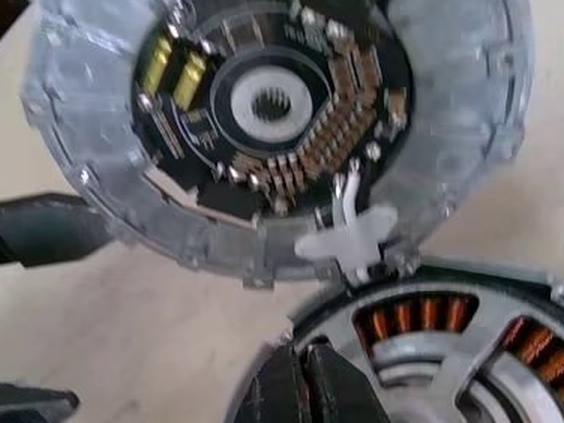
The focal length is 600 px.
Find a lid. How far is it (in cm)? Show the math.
Pixel: (276, 98)
Endpoints: (24, 102), (527, 102)
Span in pixels = 527 - 24 = 503 px
True span ≈ 8.7 cm
Depth = focal length · true span / span in pixels = 600 · 8.7 / 503 = 10.4 cm
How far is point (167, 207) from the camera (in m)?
0.121
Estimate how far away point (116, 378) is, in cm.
21.9
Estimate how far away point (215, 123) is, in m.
0.111
